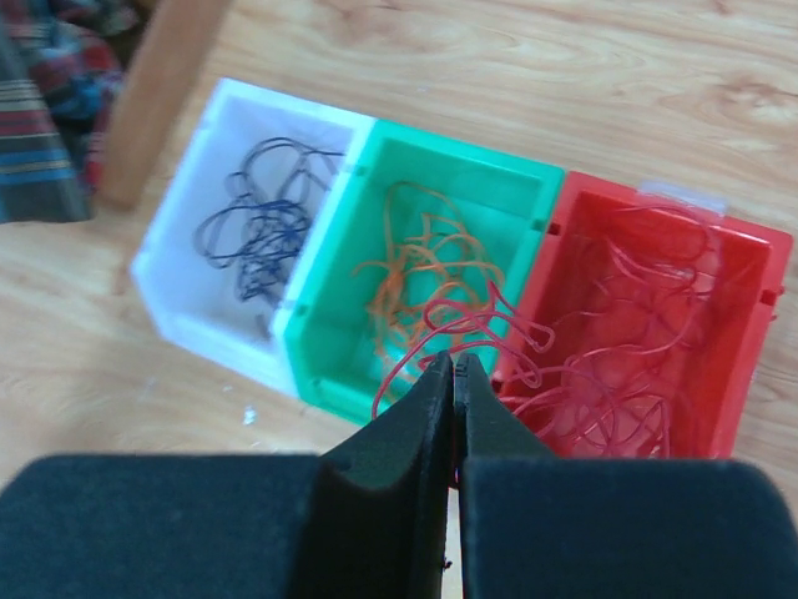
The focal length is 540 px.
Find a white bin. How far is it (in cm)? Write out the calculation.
Location: (218, 300)
Endpoints: (205, 357), (282, 94)
Apparent size = √((282 − 205)² + (357 − 94)²) = 274 px
Physical size ≈ 18.4 cm
Distance = focal length × physical size / apparent size = 540 × 18.4 / 274 = 36.3 cm
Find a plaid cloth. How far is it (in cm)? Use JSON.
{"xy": [39, 71], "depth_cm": 38.0}
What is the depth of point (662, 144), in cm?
36.7
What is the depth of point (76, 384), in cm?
42.5
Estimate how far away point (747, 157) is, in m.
0.35
